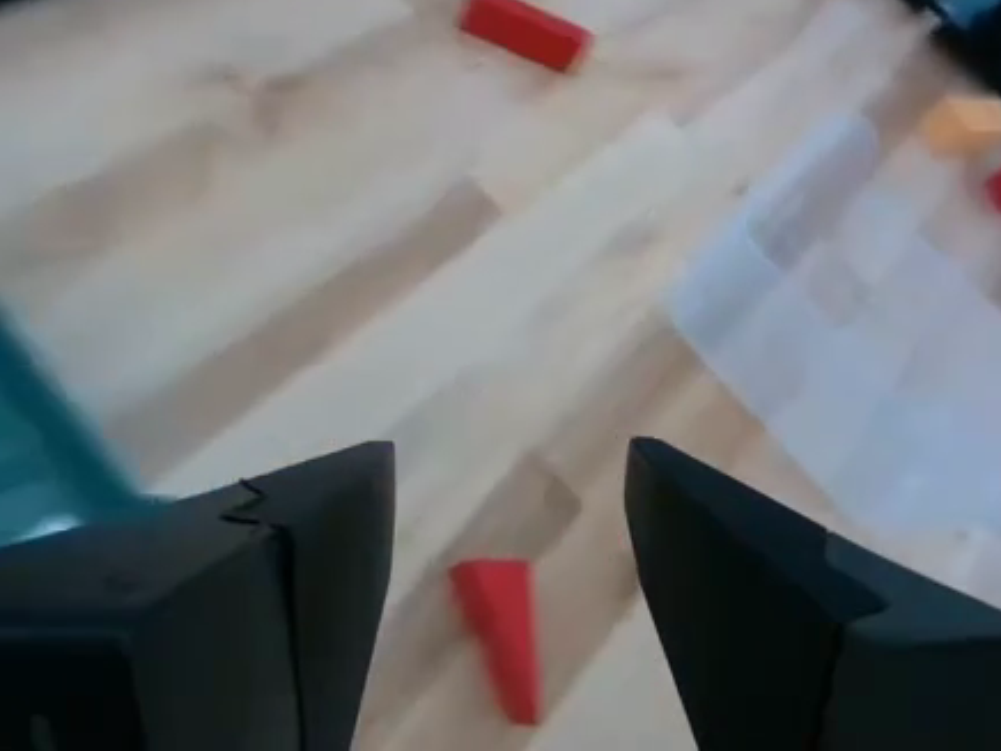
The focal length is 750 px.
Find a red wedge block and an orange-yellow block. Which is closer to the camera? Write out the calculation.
Red wedge block: at (492, 579), depth ~ 28.4 cm
Orange-yellow block: at (972, 122), depth ~ 53.0 cm
Compare the depths: 28.4 < 53.0
Closer to the camera: red wedge block
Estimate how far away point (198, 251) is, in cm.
33.0
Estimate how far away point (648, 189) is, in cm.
43.6
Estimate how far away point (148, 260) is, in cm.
32.0
